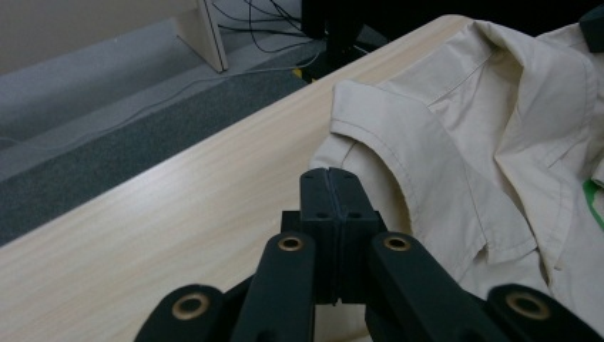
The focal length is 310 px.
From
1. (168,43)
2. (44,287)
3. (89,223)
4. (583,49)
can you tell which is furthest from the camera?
(168,43)

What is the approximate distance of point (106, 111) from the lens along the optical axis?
1440mm

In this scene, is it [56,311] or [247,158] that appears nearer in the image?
[56,311]

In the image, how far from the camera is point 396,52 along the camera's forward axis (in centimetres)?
38.1

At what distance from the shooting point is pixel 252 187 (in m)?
0.261

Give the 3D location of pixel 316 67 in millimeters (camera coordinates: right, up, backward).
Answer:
(75, 512, -1523)

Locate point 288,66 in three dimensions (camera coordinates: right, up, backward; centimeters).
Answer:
(-6.9, 54.9, -161.2)

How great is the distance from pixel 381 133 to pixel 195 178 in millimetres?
183

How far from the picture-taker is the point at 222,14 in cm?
199.5

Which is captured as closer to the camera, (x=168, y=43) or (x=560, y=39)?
(x=560, y=39)

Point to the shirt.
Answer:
(457, 143)

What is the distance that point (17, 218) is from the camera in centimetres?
107.4

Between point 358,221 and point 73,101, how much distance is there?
1.852 meters

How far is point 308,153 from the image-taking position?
282 mm

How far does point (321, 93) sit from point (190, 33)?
5.197 ft

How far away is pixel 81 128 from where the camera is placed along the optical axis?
4.491 feet

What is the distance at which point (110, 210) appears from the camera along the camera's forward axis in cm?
25.4

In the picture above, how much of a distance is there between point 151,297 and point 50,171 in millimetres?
1343
